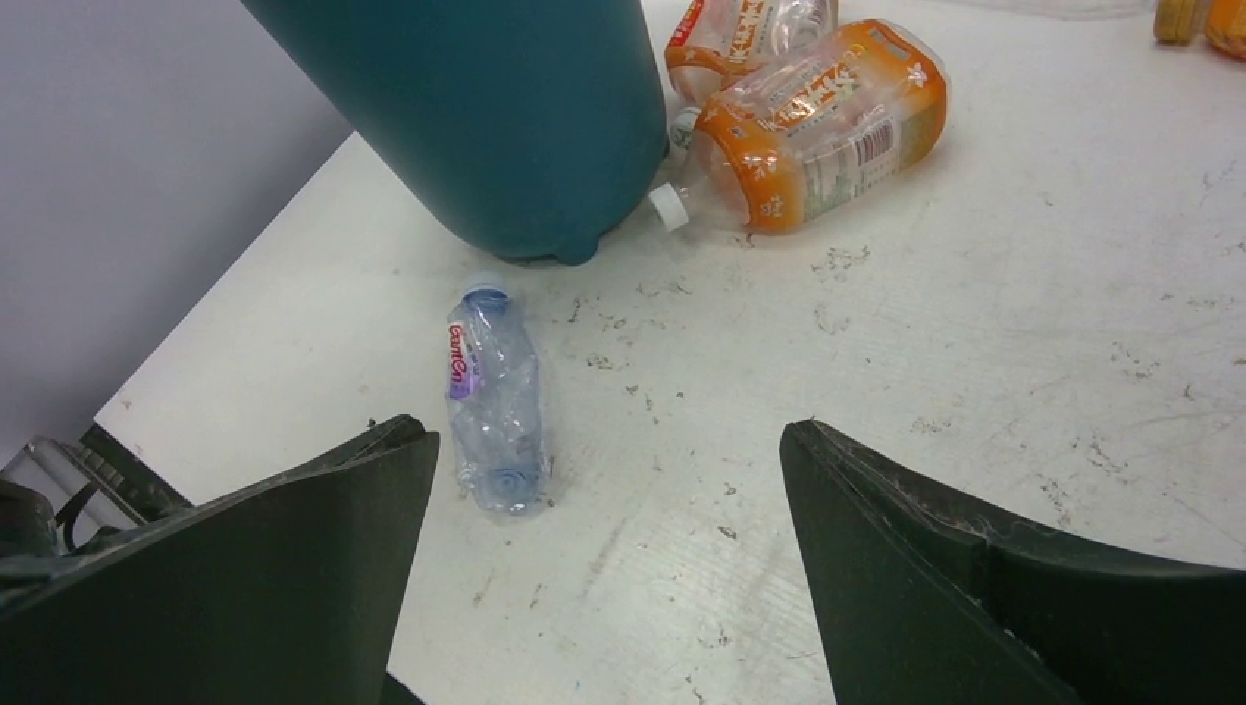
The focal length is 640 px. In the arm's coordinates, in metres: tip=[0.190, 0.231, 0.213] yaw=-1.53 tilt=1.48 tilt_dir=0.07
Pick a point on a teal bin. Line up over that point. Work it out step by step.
Teal bin: pixel (500, 94)
Going straight down, the gripper lands at: (756, 619)
Error right in the picture ~ -0.086 m
Error up in the picture ~ 0.256 m
Picture right, in the arm's axes = (cos(yaw), sin(yaw)) = (cos(-1.53), sin(-1.53)) = (0.041, -0.999)
Picture up, in the arm's axes = (-sin(yaw), cos(yaw)) = (0.999, 0.041)
Move = error right * picture right + error up * picture up = -0.086 * (0.041, -0.999) + 0.256 * (0.999, 0.041) = (0.252, 0.096) m
Target = tip + move = (0.190, 0.231) + (0.252, 0.096) = (0.442, 0.327) m
Length of the move = sqrt(0.252**2 + 0.096**2) = 0.270 m
Lined up already (within 0.02 m)? 0.270 >= 0.02, so no
